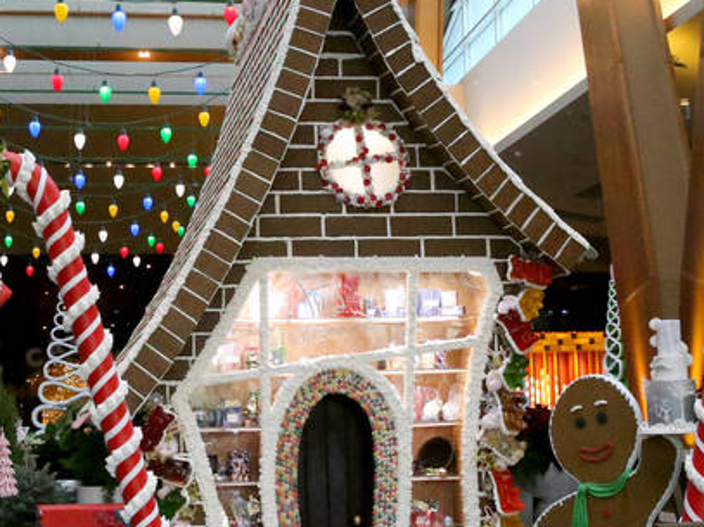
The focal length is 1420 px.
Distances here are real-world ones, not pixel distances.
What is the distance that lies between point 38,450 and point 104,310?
65.5 feet

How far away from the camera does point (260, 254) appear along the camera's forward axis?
24.1 feet

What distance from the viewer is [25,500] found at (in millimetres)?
8754

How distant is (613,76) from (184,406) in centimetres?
532

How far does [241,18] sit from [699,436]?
178 inches

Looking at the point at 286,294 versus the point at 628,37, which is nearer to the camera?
the point at 286,294

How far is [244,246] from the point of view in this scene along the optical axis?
7.35m

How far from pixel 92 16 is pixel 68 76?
1.67 metres

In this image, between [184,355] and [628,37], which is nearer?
[184,355]

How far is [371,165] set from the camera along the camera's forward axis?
7.56 m

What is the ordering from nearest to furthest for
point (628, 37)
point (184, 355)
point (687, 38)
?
point (184, 355) → point (628, 37) → point (687, 38)

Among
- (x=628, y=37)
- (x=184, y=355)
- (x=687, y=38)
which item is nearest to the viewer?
(x=184, y=355)

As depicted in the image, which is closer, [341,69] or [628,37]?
[341,69]

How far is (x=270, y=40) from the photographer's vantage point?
307 inches

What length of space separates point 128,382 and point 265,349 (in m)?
1.01

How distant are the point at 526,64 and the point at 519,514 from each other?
35.3ft

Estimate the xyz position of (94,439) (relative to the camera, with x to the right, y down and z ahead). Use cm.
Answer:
(-164, 112, 890)

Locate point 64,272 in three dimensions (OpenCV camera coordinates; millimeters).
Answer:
(-1143, 34, 5560)

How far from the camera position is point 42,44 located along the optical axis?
19.8 metres

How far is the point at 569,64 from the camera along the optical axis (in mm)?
16267

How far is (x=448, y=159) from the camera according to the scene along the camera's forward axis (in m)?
7.72

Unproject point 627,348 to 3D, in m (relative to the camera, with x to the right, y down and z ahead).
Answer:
(2.04, 0.63, 10.82)

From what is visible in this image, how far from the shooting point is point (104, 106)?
2184cm
